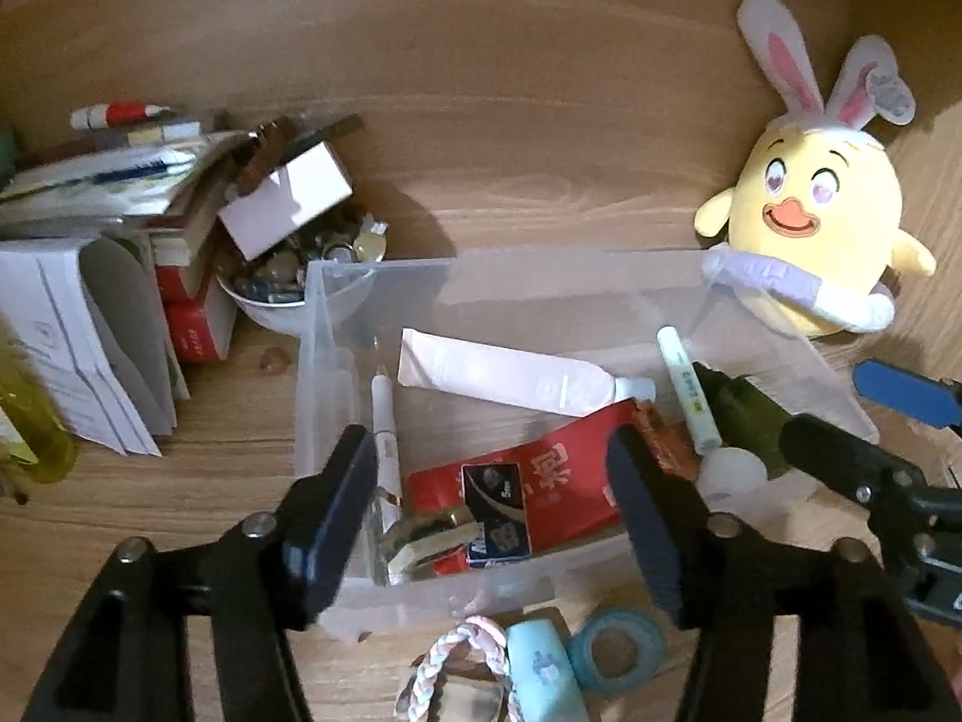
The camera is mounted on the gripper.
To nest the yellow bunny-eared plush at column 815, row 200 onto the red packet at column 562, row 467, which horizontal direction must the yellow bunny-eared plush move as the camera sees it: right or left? left
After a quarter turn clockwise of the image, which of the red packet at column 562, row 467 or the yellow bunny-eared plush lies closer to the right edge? the yellow bunny-eared plush
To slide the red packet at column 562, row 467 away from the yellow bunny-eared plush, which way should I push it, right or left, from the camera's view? left
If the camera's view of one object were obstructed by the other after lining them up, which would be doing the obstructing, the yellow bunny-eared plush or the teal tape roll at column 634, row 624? the teal tape roll
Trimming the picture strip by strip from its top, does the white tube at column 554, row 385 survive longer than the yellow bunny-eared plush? yes
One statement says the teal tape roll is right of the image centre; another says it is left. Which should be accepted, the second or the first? the first
